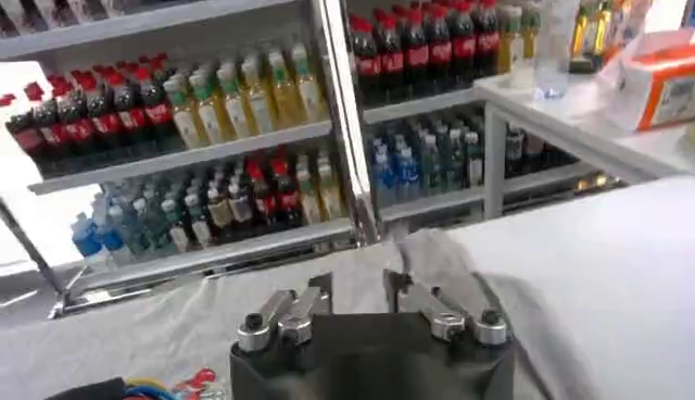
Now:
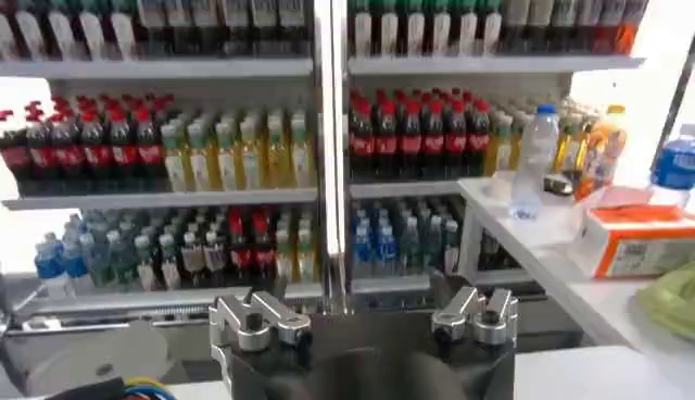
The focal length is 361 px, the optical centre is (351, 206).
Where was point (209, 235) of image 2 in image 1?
[231, 188]
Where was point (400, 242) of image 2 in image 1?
[421, 163]
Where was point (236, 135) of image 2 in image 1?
[238, 79]
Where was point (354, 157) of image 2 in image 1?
[362, 80]
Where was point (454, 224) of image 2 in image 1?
[474, 135]
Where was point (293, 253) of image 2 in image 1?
[317, 192]
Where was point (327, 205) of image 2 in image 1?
[343, 137]
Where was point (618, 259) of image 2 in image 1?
[664, 103]
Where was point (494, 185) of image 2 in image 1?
[514, 76]
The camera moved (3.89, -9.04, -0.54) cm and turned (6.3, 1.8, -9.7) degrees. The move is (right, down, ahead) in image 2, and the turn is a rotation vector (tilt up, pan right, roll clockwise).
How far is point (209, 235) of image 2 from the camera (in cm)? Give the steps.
In image 1: (231, 188)
Lens distortion: small
Corrected for the turn = (231, 188) rotated by (-6.3, -1.8, 9.7) degrees = (220, 206)
Parallax in y = 206 − 235 = -29 px
Pixels from centre = 206 − 206 = 0 px
Depth = (focal length × move down − pixels from centre × move ahead) / parallax = (361 × (-9.04) − 0 × (-0.54)) / (-29) = (-3263.44 − 0) / (-29) = -3263.44 / (-29) = 112.5 cm
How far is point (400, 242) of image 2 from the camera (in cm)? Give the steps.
In image 1: (421, 163)
Lens distortion: small
Corrected for the turn = (421, 163) rotated by (-6.3, -1.8, 9.7) degrees = (412, 214)
Parallax in y = 214 − 242 = -28 px
Pixels from centre = 214 − 206 = 8 px
Depth = (focal length × move down − pixels from centre × move ahead) / parallax = (361 × (-9.04) − 8 × (-0.54)) / (-28) = (-3263.44 − (-4.32)) / (-28) = -3259.12 / (-28) = 116.4 cm
